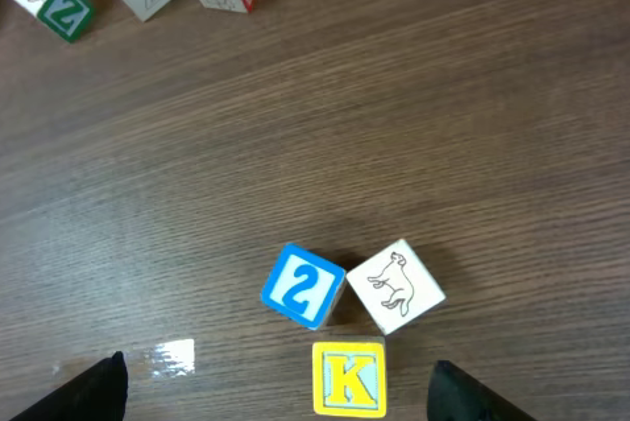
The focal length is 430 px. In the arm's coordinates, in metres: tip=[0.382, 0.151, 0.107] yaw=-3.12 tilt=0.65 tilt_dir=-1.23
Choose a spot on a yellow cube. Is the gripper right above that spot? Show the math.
Yellow cube: at (349, 362)
Spot straight below the gripper: (325, 344)
Error right in the image ≈ 0.010 m
Error up in the image ≈ -0.007 m
Image right, in the arm's axes = (cos(yaw), sin(yaw)) = (cos(-3.12), sin(-3.12)) = (-1.000, -0.022)
Image up, in the arm's axes = (-sin(yaw), cos(yaw)) = (0.022, -1.000)
Move = error right * image right + error up * image up = 0.010 * (-1.000, -0.022) + (-0.007) * (0.022, -1.000) = (-0.010, 0.007) m
Goal = tip + move = (0.382, 0.151) + (-0.010, 0.007) = (0.372, 0.158) m
Length of the move = sqrt((-0.010)^2 + 0.007^2) = 0.012 m
Lined up (within 0.02 m)? 0.012 < 0.02, so yes
